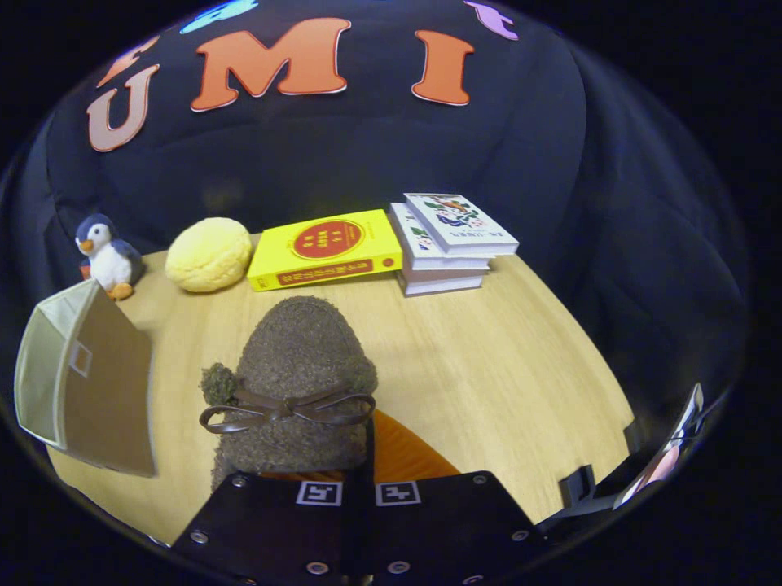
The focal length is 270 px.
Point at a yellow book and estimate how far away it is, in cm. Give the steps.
Location: (337, 247)
Edge pixels: (251, 260), (396, 238)
Size in pixels = √((396 − 251)² + (260 − 238)²) = 147 px
Physical size ≈ 26.2 cm
Depth = focal length × physical size / size in pixels = 270 × 26.2 / 147 = 48.1 cm
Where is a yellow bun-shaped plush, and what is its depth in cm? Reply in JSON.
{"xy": [210, 251], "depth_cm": 38.2}
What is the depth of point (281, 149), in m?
0.514
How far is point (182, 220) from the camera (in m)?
0.605
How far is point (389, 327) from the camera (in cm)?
39.6
